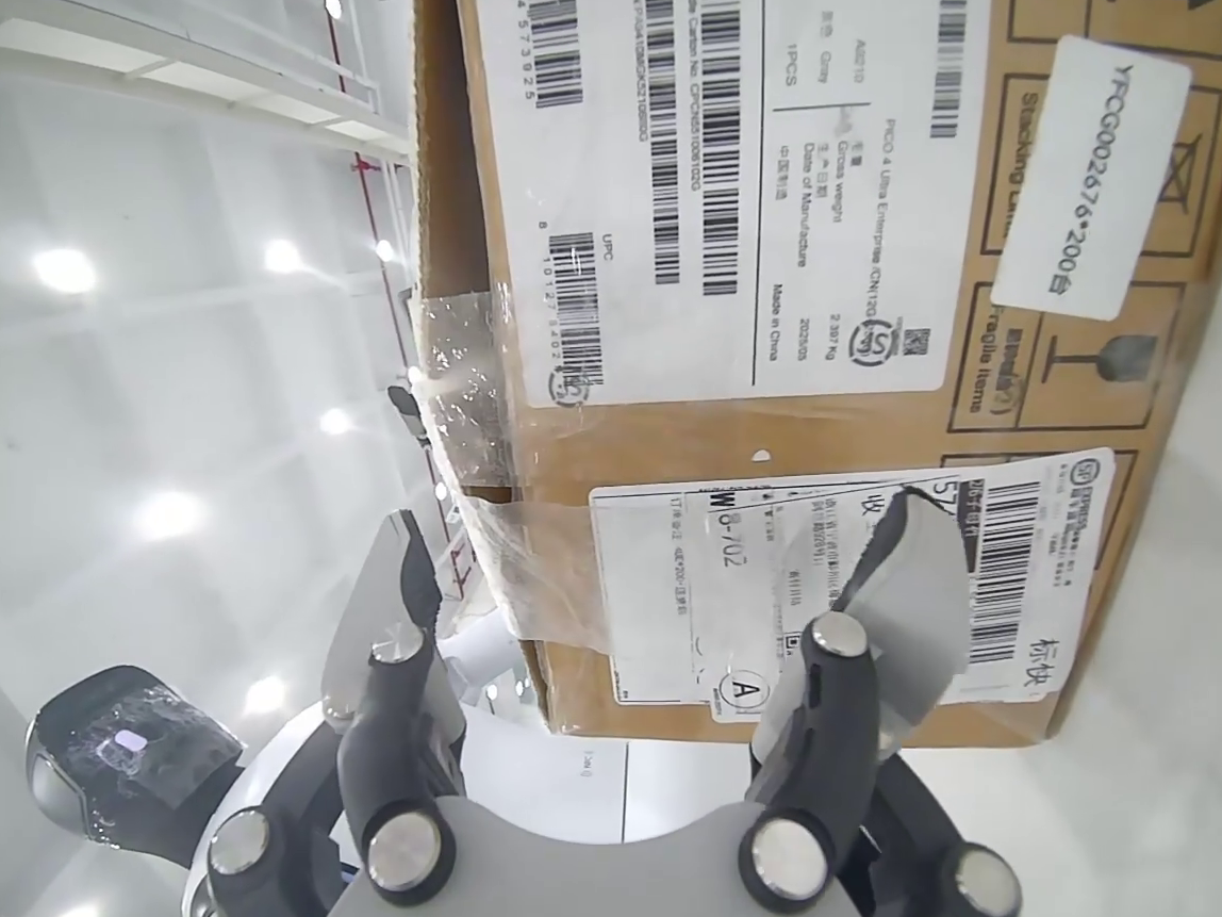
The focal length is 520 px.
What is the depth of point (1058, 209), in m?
0.099
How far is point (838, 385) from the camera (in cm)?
11.9
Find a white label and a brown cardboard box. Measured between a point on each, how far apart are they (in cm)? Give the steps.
White label: pixel (737, 108), depth ≈ 9.9 cm
Brown cardboard box: pixel (1050, 409), depth ≈ 11.6 cm
Difference in the image plane ≈ 9.6 cm
Depth difference = 11.6 - 9.9 = 1.7 cm
Total distance = √(difference in the image plane² + depth difference²) = √(9.6² + 1.7²) = 9.7 cm
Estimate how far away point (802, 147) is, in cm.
10.1
